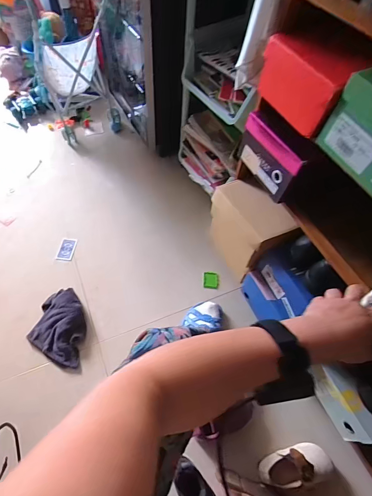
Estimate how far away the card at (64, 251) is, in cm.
103.0
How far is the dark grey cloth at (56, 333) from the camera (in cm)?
86.4
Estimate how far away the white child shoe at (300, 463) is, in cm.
64.8
